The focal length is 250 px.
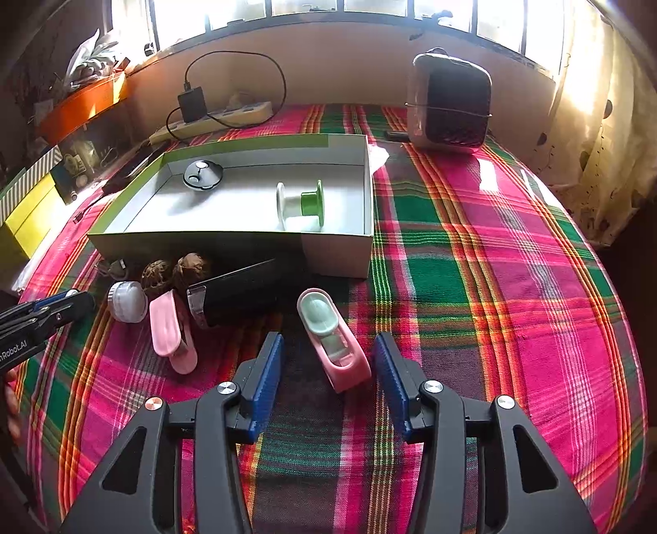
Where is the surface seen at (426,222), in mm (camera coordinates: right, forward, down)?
(79, 188, -42)

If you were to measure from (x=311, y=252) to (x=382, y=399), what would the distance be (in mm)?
86

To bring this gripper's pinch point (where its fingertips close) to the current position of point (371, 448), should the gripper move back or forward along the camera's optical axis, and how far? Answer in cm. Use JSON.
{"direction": "back", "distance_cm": 3.5}

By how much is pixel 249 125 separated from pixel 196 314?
1.269ft

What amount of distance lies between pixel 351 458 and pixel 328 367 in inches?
1.80

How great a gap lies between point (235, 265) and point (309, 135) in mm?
152

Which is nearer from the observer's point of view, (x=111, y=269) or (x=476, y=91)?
(x=111, y=269)

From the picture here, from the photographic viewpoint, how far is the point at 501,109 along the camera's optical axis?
385mm

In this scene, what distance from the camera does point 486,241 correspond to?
173 mm

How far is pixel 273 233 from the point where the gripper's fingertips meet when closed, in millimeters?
65

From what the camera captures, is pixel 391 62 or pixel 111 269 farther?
pixel 391 62

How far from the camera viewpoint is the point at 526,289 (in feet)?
0.469

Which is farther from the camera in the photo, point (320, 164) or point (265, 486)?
point (320, 164)

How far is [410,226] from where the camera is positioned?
0.184 m

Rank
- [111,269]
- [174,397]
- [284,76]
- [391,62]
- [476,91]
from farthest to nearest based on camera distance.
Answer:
[284,76] → [391,62] → [476,91] → [111,269] → [174,397]

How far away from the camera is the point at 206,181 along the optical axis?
0.218 metres

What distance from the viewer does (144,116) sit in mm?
419

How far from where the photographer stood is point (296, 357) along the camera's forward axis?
0.125 meters

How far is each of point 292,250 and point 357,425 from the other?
0.318 ft

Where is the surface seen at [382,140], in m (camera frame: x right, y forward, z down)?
(0.075, 0.300, -0.182)

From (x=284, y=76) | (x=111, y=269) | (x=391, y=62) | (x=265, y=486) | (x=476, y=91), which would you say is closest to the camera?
(x=265, y=486)

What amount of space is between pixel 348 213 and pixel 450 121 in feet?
0.640

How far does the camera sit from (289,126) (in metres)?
0.345

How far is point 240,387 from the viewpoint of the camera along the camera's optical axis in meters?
0.077

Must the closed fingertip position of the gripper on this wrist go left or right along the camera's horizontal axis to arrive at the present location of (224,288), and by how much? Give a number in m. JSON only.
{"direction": "left", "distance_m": 0.053}

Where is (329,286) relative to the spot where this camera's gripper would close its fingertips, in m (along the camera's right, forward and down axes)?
(0.001, 0.022, -0.030)

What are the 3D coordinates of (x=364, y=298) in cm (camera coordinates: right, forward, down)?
(2.1, 14.4, 1.3)
